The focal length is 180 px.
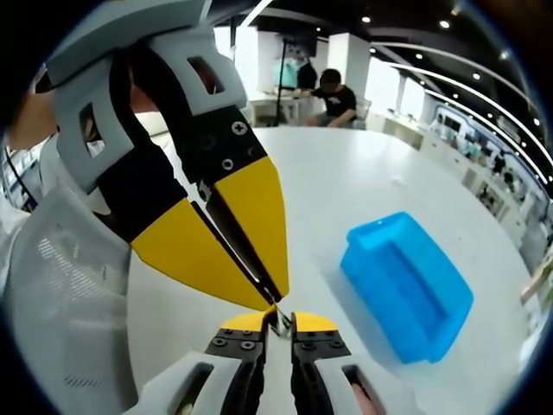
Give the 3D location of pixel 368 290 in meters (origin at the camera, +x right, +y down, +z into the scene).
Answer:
(0.097, 0.075, 0.170)

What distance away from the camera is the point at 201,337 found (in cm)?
14.2

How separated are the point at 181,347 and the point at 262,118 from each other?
8.660 feet

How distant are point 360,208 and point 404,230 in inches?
3.90

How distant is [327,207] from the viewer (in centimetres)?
29.8

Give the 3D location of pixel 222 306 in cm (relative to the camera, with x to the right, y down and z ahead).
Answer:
(-5.8, 8.8, 17.0)

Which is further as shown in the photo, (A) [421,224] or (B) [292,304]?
(A) [421,224]

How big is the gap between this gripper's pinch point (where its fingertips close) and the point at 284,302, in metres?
0.06

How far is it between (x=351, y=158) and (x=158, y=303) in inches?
21.42

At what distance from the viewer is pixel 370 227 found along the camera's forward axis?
0.20 m

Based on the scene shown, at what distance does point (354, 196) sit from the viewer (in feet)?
1.09

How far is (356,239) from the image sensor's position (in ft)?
0.57

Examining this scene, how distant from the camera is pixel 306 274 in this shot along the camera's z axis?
0.20m

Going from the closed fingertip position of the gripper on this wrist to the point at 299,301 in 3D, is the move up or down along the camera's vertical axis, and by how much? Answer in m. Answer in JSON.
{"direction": "down", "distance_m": 0.023}

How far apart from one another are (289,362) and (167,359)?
0.397 feet

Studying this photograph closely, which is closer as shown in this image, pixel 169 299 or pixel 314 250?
pixel 169 299

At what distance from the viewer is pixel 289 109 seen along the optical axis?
1.84 m

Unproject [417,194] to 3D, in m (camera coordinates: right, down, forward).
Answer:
(0.360, -0.069, 0.370)

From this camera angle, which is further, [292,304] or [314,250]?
[314,250]

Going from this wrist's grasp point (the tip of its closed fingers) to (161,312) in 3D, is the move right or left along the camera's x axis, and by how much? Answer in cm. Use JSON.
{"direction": "left", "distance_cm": 13.2}

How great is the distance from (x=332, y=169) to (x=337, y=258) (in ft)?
0.84

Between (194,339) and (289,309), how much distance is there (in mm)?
102

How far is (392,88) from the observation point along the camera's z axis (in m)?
2.88

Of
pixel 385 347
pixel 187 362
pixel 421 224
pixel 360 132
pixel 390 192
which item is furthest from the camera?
pixel 360 132

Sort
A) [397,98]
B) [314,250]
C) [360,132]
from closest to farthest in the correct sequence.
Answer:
[314,250] → [360,132] → [397,98]

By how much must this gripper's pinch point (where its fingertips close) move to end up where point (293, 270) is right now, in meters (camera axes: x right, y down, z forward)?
(0.013, -0.005, 0.083)

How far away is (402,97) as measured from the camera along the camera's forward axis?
301.3cm
